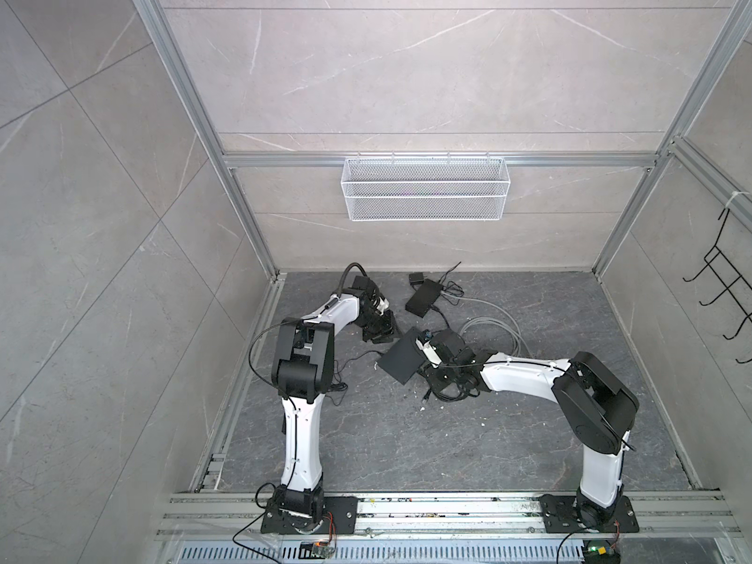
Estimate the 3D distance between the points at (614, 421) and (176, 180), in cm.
100.6
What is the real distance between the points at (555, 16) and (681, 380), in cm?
92.4
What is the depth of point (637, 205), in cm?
104.2
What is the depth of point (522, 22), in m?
0.724
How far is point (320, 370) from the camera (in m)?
0.588
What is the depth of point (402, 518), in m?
0.756
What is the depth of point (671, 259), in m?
0.941
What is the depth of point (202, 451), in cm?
88.7
